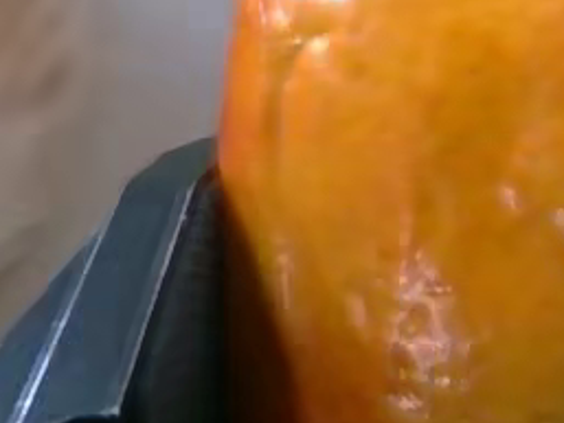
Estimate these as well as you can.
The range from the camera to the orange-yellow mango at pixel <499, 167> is 6.2 centimeters.
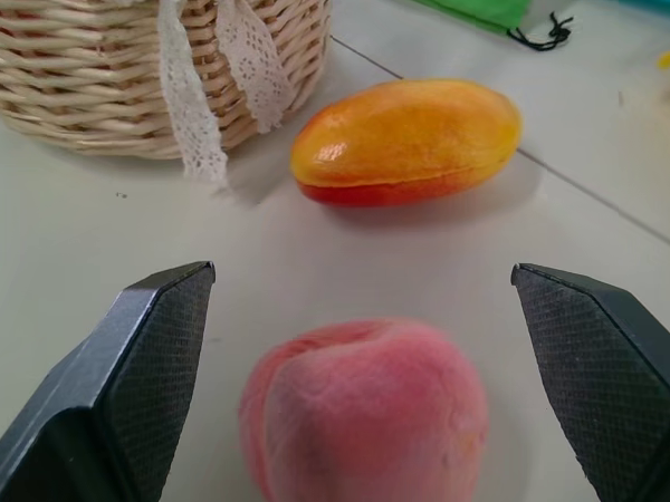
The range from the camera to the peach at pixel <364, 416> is 9.4 centimeters.
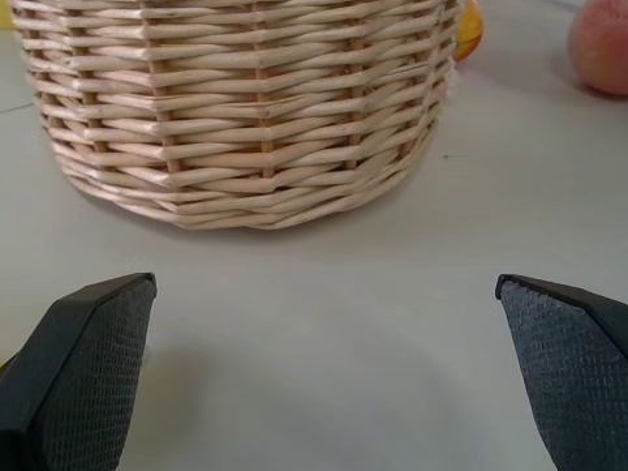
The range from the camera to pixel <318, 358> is 16.4 centimeters.
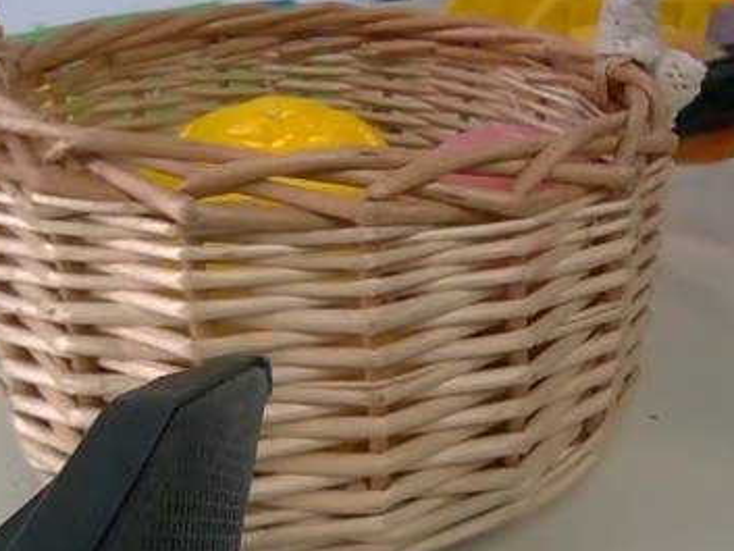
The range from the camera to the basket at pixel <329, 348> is 16.2 centimeters.
